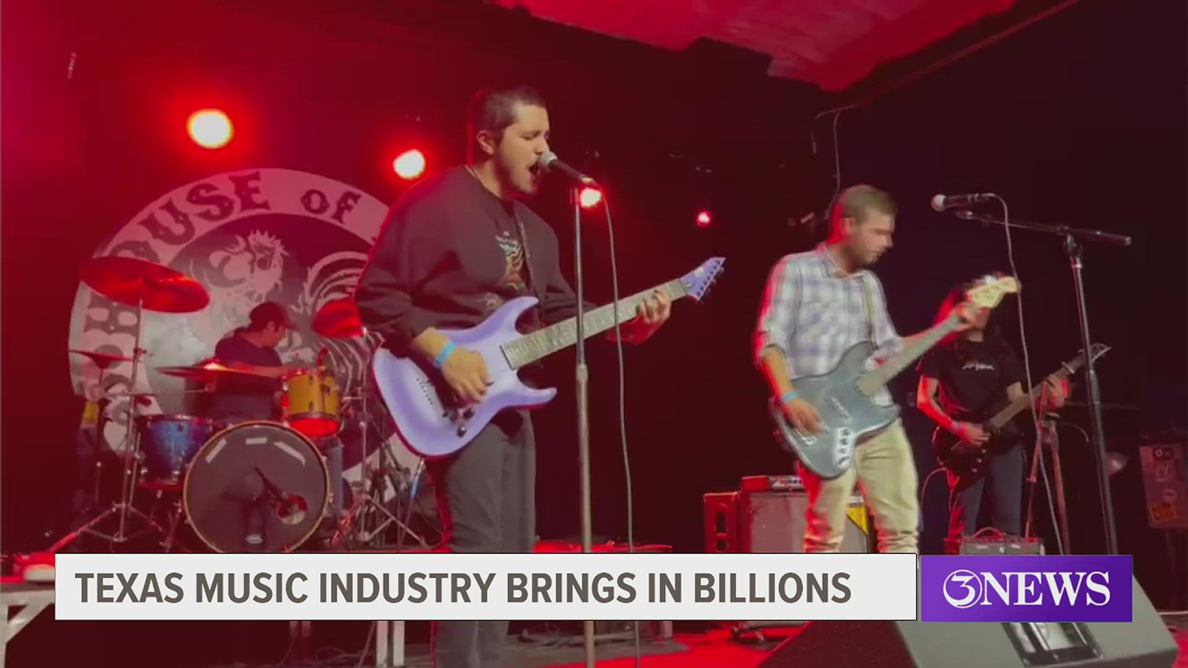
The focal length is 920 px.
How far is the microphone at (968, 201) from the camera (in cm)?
373.4
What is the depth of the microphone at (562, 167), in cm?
238.9
